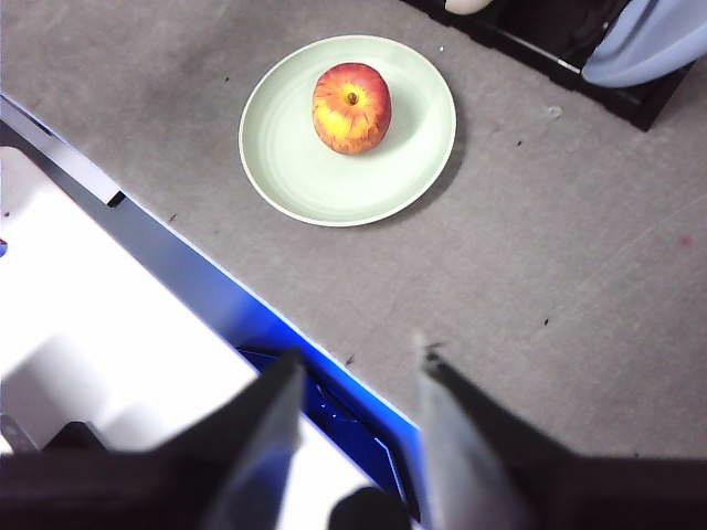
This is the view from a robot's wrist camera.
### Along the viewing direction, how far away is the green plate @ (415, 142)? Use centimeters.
46.0 cm

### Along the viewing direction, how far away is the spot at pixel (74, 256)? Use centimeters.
44.6 cm

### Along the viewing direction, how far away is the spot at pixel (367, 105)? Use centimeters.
41.2 cm

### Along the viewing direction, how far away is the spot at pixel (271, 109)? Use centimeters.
48.1 cm

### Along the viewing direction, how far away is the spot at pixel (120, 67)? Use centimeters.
53.5 cm

